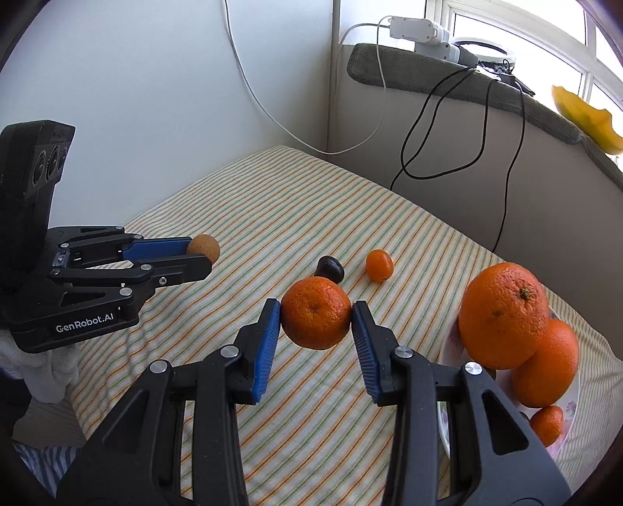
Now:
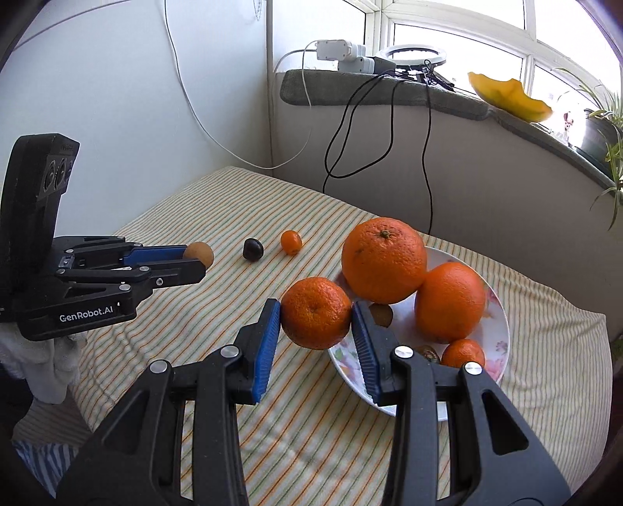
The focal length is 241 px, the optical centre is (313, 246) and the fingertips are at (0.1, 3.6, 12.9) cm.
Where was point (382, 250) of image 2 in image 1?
[522, 316]
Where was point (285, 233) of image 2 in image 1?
[374, 254]
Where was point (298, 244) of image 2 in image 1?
[390, 271]
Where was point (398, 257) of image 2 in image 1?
[535, 326]
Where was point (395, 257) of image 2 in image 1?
[532, 326]
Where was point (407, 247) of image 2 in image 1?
[542, 313]
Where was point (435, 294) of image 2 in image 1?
[544, 360]
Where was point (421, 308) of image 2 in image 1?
[528, 373]
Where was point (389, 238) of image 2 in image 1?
[529, 301]
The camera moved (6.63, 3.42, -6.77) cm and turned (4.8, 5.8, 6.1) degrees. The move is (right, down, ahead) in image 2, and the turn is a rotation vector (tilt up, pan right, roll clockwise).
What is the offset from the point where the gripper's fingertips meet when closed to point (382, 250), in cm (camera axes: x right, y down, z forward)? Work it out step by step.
In image 1: (522, 316)
Lens distortion: too large to triangulate
Depth by eye ≈ 17.3 cm
Right of the camera = (x - centre x) × depth / focal length = (382 - 313) × 17.3 / 241 = 5.0 cm
Down from the camera = (y - centre y) × depth / focal length = (250 - 246) × 17.3 / 241 = 0.3 cm
From the fingertips = (right, down, depth) - fingertips = (5.0, 0.3, 17.3) - (0.1, 3.6, 12.9) = (4.9, -3.3, 4.4) cm
Would closing now pinch that exact spot? no
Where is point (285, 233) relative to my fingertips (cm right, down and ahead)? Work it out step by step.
In image 1: (374, 254)
Lens distortion: small
Corrected for the turn = (374, 254) rotated by (-4.8, -5.8, -6.1) degrees = (350, 269)
Disparity in x = 350 - 285 = 65 px
Pixels from centre = 350 - 313 = 37 px
Depth = (focal length × move right - pixels from centre × move ahead) / disparity = (241 × 6.63 - 37 × (-6.77)) / 65 = (1597.83 - (-250.49)) / 65 = 1848.32 / 65 = 28.4 cm
Right of the camera = (x - centre x) × depth / focal length = (285 - 313) × 28.4 / 241 = -3.3 cm
Down from the camera = (y - centre y) × depth / focal length = (233 - 246) × 28.4 / 241 = -1.5 cm
From the fingertips = (right, down, depth) - fingertips = (-3.3, -1.5, 28.4) - (0.1, 3.6, 12.9) = (-3.4, -5.1, 15.5) cm
Would closing now pinch that exact spot? no
